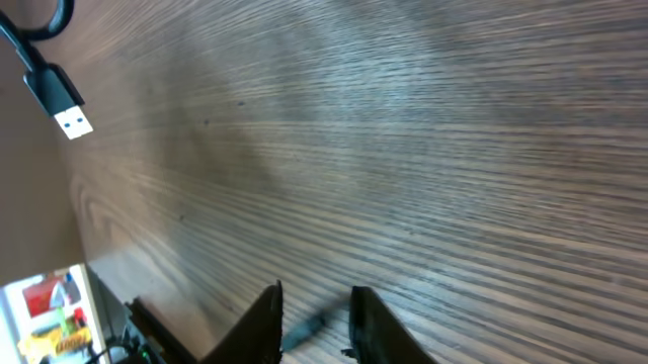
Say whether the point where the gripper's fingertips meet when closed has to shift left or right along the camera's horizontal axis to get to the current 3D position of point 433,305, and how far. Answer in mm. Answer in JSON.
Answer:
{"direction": "right", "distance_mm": 50}

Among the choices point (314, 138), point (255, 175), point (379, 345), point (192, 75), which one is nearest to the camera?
point (379, 345)

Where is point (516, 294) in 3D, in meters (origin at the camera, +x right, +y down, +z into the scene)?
(0.071, 0.041, 0.118)

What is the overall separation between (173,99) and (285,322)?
0.652 ft

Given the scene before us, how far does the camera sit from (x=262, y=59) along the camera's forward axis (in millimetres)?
185

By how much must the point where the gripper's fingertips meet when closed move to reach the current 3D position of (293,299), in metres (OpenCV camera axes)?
(-0.018, 0.043, 0.121)

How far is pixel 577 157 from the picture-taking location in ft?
0.320

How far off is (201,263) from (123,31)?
24.0cm

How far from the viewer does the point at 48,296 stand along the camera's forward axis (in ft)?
5.607

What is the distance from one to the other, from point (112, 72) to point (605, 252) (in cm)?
44.3

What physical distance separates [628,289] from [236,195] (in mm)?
207

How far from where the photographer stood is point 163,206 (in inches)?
13.58

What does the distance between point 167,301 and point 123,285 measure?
227 mm

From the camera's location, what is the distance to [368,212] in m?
0.157

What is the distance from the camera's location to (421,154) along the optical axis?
5.19 inches

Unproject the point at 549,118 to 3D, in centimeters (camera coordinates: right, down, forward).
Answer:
(7.1, -1.9, 10.0)

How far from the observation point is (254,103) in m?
0.199

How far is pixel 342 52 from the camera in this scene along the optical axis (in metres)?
0.148

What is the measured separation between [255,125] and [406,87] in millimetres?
104

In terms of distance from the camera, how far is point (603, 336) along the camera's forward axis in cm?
10.2

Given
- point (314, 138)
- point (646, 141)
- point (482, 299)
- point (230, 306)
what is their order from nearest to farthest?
point (646, 141)
point (482, 299)
point (314, 138)
point (230, 306)

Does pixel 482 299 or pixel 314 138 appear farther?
pixel 314 138

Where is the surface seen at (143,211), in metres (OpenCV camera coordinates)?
(-0.216, 0.038, 0.397)

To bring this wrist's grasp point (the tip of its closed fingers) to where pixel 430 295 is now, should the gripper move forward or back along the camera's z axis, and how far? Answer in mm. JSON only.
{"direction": "forward", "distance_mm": 48}

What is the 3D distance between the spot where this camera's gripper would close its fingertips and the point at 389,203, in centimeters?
6.6

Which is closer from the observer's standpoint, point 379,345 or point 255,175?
point 379,345

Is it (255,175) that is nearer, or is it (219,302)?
(255,175)
